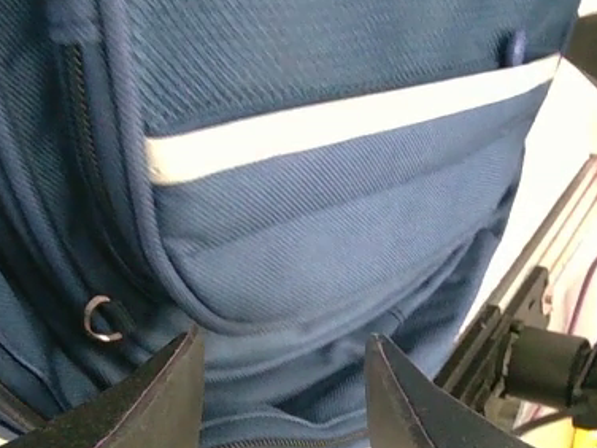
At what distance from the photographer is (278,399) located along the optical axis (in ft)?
0.660

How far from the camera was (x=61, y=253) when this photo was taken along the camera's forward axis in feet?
0.450

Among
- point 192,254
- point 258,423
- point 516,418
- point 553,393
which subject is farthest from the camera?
point 516,418

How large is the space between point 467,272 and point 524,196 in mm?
279

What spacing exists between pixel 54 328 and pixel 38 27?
0.073 metres

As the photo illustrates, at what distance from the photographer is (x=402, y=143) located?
0.180 metres

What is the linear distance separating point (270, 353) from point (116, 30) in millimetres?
99

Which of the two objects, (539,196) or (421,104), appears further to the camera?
(539,196)

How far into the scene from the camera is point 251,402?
0.188m

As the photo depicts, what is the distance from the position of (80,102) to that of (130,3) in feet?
0.067

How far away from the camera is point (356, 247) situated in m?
0.178

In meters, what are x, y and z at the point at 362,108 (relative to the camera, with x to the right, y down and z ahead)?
(0.017, -0.029, 0.163)

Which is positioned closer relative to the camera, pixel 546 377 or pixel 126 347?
pixel 126 347

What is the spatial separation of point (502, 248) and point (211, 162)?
41.9 cm

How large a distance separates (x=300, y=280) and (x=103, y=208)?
0.055m

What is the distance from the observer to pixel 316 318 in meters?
0.179

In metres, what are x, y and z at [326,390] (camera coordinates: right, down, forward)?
(0.010, 0.058, 0.213)

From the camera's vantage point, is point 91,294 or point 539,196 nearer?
point 91,294

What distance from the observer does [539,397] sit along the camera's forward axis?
1.585 ft

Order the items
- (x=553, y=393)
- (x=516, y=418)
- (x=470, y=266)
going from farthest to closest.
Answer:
(x=516, y=418) > (x=553, y=393) > (x=470, y=266)

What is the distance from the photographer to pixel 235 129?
0.434ft

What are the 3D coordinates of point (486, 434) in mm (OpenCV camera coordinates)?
(26, 30, 85)

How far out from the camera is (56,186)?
0.131m
